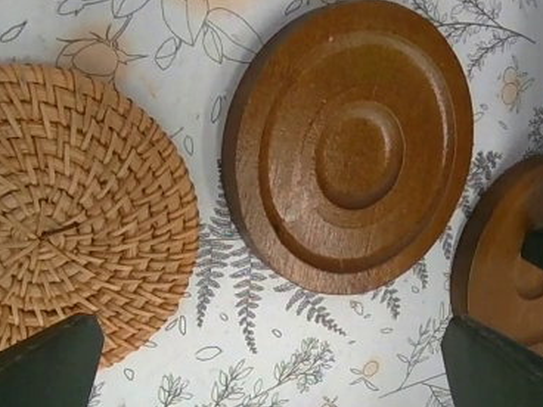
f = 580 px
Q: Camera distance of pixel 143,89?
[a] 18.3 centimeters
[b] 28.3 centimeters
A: [a] 18.3 centimeters
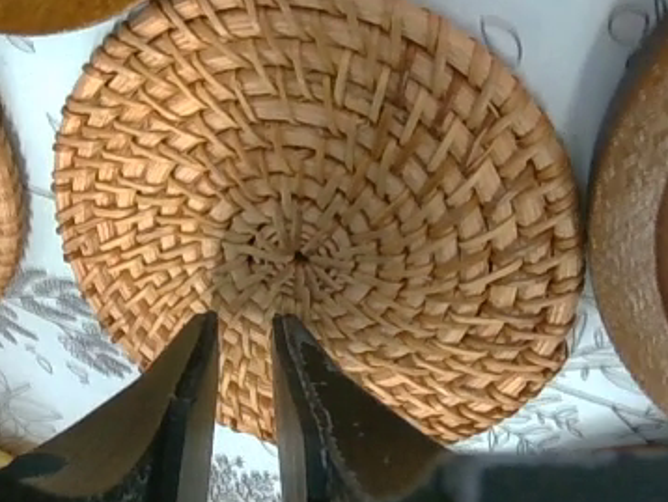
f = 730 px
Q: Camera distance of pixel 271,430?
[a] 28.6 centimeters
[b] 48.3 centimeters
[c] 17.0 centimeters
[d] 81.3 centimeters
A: [c] 17.0 centimeters
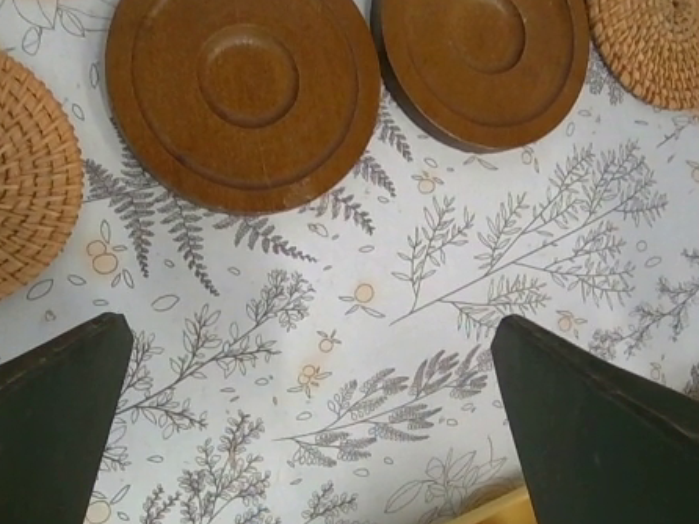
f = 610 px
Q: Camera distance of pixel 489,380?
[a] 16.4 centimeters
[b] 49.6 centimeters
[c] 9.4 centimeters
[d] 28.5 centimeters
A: [d] 28.5 centimeters
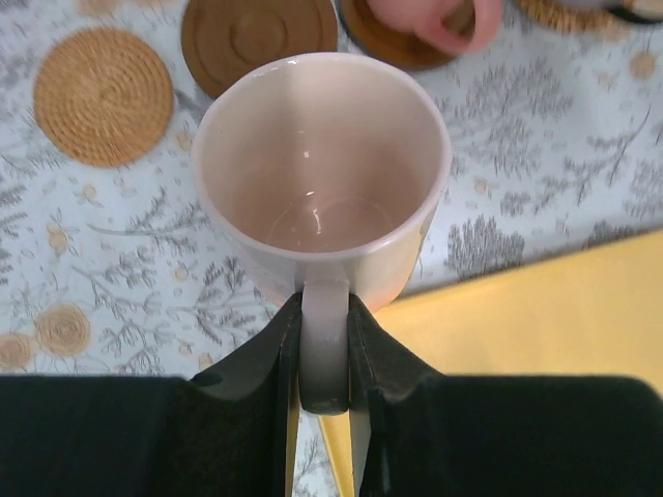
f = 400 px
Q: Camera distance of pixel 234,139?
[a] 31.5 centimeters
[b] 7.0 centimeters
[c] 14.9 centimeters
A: [c] 14.9 centimeters
